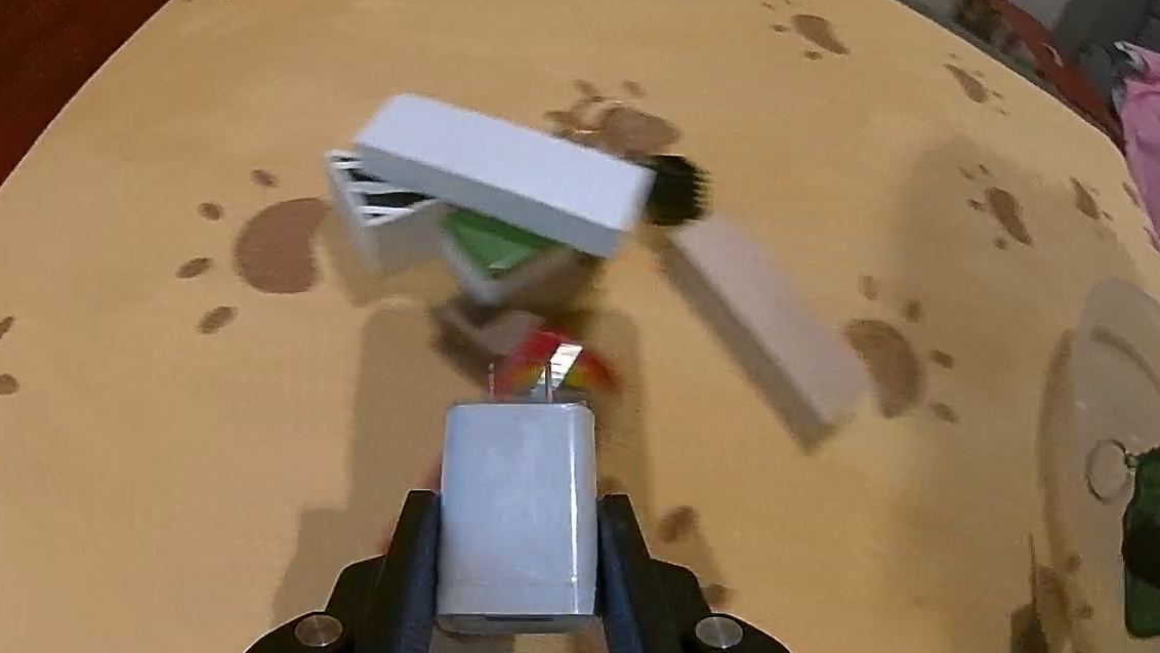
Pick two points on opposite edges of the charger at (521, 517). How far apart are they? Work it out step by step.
Physical size ≈ 2.9 cm
Endpoints: (441, 517), (596, 517)
Apparent size = 596 − 441 = 155 px
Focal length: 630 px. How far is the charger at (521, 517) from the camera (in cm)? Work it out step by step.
Depth = focal length × physical size ÷ apparent size = 630 × 2.9 ÷ 155 = 11.8 cm
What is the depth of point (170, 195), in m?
0.223
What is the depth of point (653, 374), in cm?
21.2
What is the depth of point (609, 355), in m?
0.213
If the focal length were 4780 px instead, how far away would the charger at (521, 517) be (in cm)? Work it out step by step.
Depth = focal length × physical size ÷ apparent size = 4780 × 2.9 ÷ 155 = 89.4 cm
